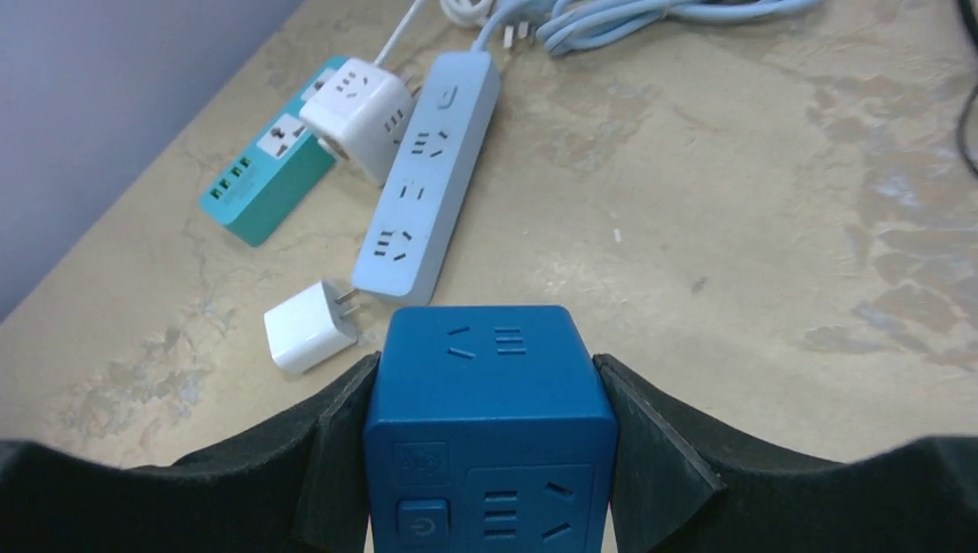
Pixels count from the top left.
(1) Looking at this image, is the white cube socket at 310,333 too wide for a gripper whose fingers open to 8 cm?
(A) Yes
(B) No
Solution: B
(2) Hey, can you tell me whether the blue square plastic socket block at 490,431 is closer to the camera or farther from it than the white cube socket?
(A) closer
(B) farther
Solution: A
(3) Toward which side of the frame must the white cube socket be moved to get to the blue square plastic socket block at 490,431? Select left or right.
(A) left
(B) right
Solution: B
